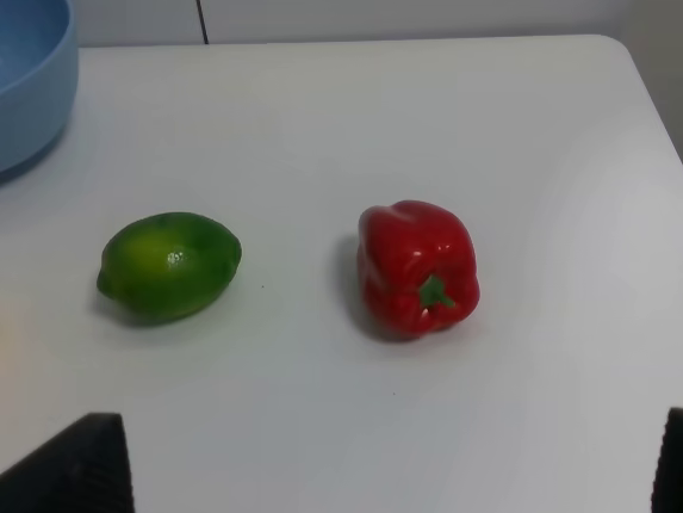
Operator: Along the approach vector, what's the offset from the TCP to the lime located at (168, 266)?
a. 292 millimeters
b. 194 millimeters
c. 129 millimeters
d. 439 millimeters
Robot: a
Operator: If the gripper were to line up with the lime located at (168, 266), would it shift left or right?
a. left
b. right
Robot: a
